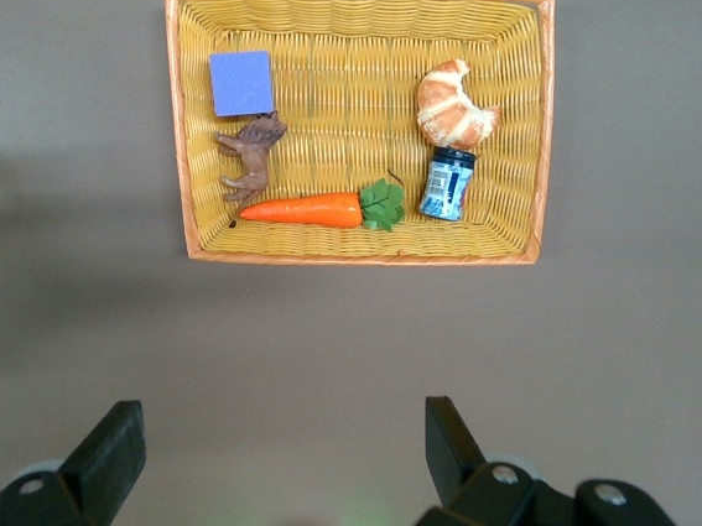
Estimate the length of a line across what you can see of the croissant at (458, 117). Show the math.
Physical size ≈ 9.2 cm
Edge pixels: (427, 75), (477, 142)
Apparent size = √((477 − 427)² + (142 − 75)²) = 84 px
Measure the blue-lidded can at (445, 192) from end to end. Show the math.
Physical size ≈ 7.8 cm
Edge pixels: (439, 218), (456, 150)
Apparent size = √((456 − 439)² + (218 − 150)²) = 70 px
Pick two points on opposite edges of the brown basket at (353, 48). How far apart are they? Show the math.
Physical size ≈ 39.4 cm
Edge pixels: (174, 123), (551, 127)
Apparent size = √((551 − 174)² + (127 − 123)²) = 377 px
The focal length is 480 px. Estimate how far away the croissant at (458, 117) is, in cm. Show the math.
Depth = focal length × physical size ÷ apparent size = 480 × 9.2 ÷ 84 = 52.6 cm
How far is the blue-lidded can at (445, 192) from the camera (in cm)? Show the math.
Depth = focal length × physical size ÷ apparent size = 480 × 7.8 ÷ 70 = 53.5 cm
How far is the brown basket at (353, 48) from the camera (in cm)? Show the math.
Depth = focal length × physical size ÷ apparent size = 480 × 39.4 ÷ 377 = 50.2 cm
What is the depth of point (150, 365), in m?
0.61
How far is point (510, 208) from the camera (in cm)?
55.7
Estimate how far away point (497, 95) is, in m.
0.55
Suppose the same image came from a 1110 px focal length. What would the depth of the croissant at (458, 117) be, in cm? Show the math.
Depth = focal length × physical size ÷ apparent size = 1110 × 9.2 ÷ 84 = 121.6 cm
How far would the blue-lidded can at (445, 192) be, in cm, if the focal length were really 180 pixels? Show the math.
Depth = focal length × physical size ÷ apparent size = 180 × 7.8 ÷ 70 = 20.1 cm
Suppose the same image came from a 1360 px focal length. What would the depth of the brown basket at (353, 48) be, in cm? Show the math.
Depth = focal length × physical size ÷ apparent size = 1360 × 39.4 ÷ 377 = 142.1 cm
